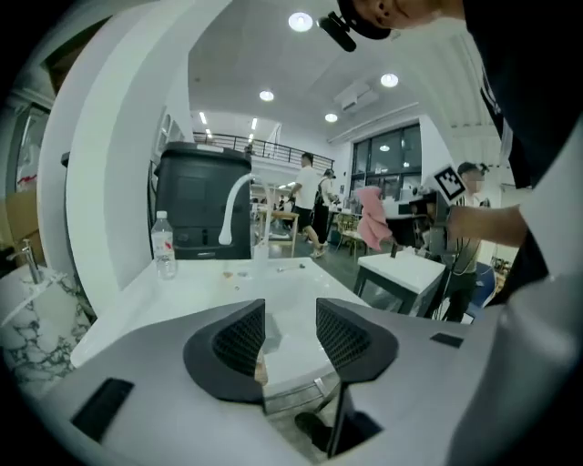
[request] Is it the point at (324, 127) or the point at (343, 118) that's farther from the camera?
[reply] the point at (324, 127)
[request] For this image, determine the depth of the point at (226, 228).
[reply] 0.29 m
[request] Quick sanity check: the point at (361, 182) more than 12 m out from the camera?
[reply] no
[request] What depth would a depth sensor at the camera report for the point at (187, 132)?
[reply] 2.15 m
